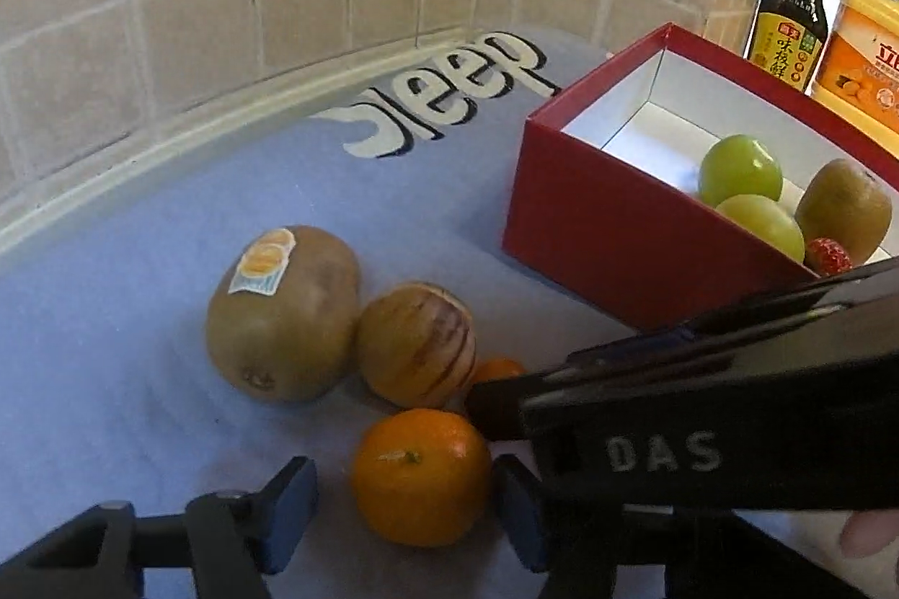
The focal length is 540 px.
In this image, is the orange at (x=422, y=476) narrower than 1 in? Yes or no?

No.

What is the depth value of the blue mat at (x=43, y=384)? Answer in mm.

Depth: 167 mm.

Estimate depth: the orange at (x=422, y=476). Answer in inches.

Looks like 5.0 in.

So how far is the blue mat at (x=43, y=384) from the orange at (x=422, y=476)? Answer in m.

Estimated: 0.147 m.

